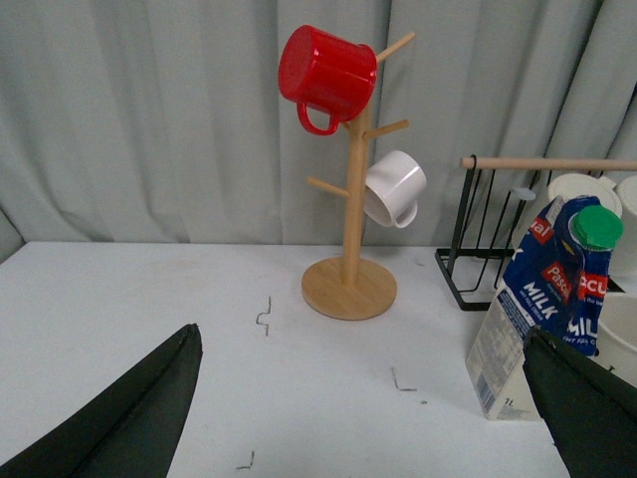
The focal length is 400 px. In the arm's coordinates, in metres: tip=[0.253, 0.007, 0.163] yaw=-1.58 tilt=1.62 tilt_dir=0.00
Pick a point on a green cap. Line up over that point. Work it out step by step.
Green cap: at (598, 228)
Going straight down, the gripper lands: below the picture
Offset right in the picture ≈ 0.187 m
Offset up in the picture ≈ 0.169 m
Picture right, in the arm's axes = (cos(yaw), sin(yaw)) = (cos(-1.58), sin(-1.58)) = (-0.009, -1.000)
Picture up, in the arm's axes = (-sin(yaw), cos(yaw)) = (1.000, -0.009)
Move = offset right × picture right + offset up × picture up = 0.187 × (-0.009, -1.000) + 0.169 × (1.000, -0.009) = (0.167, -0.189) m
Goal = tip + move = (0.253, 0.007) + (0.167, -0.189) = (0.420, -0.182) m
Length of the move = √(0.167² + (-0.189)²) = 0.252 m
Lined up already (within 0.02 m)? 0.252 ≥ 0.02, so no
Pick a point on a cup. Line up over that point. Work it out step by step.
Cup: at (396, 179)
Going straight down, the gripper lands: below the picture
Offset right in the picture ≈ 0.084 m
Offset up in the picture ≈ 0.363 m
Picture right, in the arm's axes = (cos(yaw), sin(yaw)) = (cos(-1.58), sin(-1.58)) = (-0.009, -1.000)
Picture up, in the arm's axes = (-sin(yaw), cos(yaw)) = (1.000, -0.009)
Move = offset right × picture right + offset up × picture up = 0.084 × (-0.009, -1.000) + 0.363 × (1.000, -0.009) = (0.362, -0.087) m
Goal = tip + move = (0.253, 0.007) + (0.362, -0.087) = (0.615, -0.080) m
Length of the move = √(0.362² + (-0.087)²) = 0.372 m
Lined up already (within 0.02 m)? 0.372 ≥ 0.02, so no
